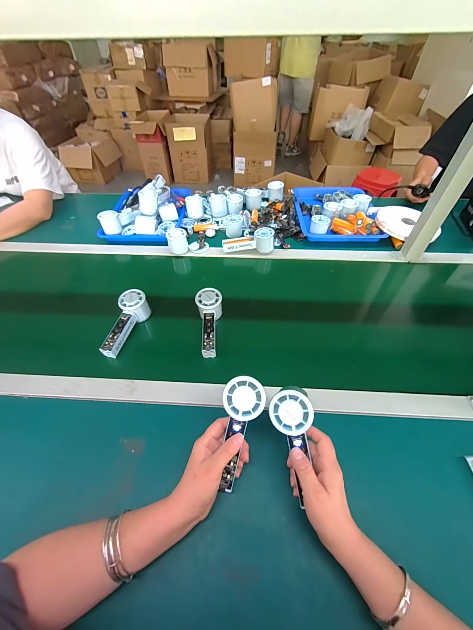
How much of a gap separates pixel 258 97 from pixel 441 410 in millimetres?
2679

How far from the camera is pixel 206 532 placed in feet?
1.115

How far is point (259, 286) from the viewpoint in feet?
2.705

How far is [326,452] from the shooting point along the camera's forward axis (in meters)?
0.336

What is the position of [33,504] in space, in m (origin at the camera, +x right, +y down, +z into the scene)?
(-0.294, 0.274, 0.365)

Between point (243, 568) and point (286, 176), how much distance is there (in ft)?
7.036

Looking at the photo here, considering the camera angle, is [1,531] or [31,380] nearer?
[1,531]

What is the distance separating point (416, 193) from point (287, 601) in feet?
3.578

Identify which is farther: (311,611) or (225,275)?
(225,275)

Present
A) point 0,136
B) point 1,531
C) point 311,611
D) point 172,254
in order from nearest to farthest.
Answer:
1. point 311,611
2. point 1,531
3. point 172,254
4. point 0,136

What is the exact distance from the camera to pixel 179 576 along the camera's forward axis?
31.3cm

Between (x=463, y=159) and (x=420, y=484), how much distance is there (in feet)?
2.070

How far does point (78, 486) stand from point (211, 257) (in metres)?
0.598

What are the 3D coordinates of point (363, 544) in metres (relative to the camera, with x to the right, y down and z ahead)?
(0.146, 0.265, 0.291)

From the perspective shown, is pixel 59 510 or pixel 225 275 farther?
pixel 225 275

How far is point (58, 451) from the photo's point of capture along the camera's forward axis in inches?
15.90

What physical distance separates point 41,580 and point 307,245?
831 millimetres

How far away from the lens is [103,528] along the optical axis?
0.302 m

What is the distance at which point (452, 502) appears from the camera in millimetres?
360

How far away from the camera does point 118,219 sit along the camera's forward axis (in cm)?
79.1

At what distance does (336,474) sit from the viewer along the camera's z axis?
12.40 inches

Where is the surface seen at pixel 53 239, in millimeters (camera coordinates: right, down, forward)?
(-606, -251, 839)

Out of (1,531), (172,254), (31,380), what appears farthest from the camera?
(172,254)
